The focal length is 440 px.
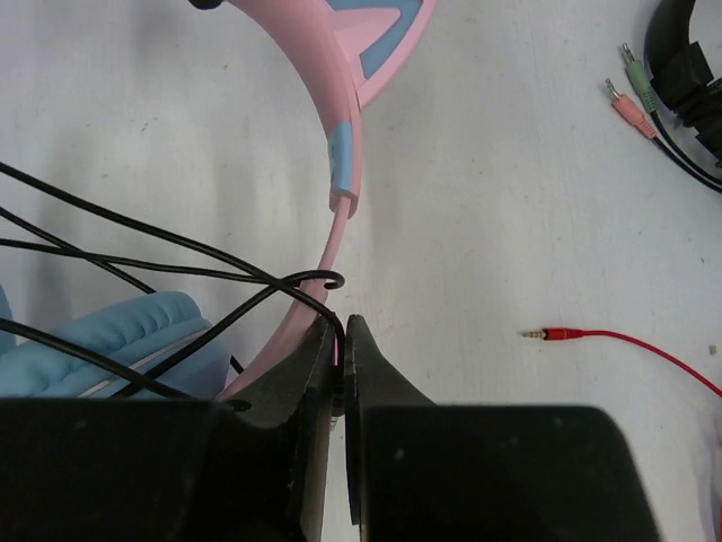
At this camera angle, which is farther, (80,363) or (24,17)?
(24,17)

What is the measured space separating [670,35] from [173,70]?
293mm

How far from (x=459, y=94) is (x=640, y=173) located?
12.6cm

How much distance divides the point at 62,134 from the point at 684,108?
13.86 inches

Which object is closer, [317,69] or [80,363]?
[80,363]

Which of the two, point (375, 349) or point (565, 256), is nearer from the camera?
point (375, 349)

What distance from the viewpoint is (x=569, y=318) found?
0.259 metres

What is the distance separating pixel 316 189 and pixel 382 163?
42 millimetres

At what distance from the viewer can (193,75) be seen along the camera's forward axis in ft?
0.802

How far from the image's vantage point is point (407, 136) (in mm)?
258

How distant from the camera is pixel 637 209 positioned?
0.274 meters

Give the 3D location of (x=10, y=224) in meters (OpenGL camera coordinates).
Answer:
(-0.178, 0.027, -0.222)

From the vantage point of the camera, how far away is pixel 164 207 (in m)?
0.234

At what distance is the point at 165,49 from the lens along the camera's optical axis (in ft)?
0.800

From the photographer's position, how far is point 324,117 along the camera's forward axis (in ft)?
0.463

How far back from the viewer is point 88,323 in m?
0.111

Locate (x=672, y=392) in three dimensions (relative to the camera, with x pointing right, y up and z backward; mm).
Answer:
(188, -69, -263)
